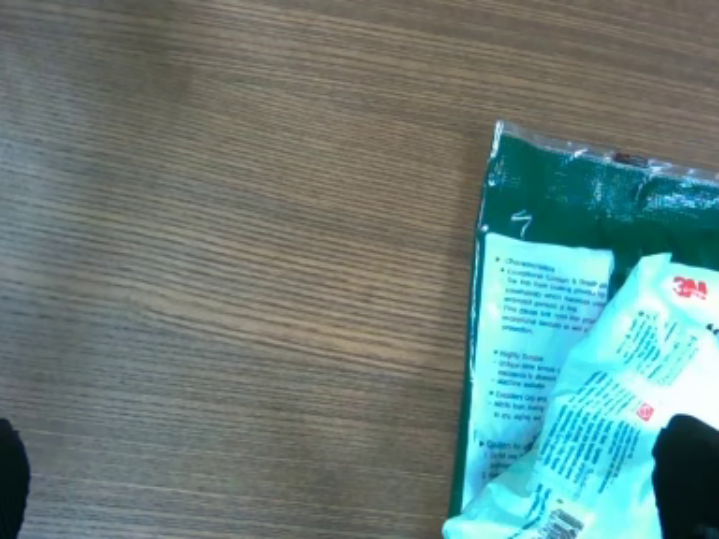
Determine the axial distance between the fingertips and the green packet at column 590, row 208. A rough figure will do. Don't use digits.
Sixteen centimetres.

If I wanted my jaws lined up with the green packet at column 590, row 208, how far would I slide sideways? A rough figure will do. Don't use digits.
Right ten centimetres.

